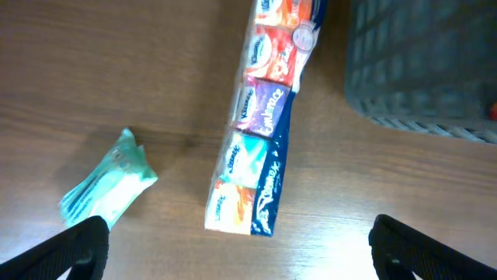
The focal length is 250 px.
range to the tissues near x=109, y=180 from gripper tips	205 millimeters
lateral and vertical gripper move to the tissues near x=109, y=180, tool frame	138 millimeters to the left, 72 millimeters down
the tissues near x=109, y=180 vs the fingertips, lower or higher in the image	higher
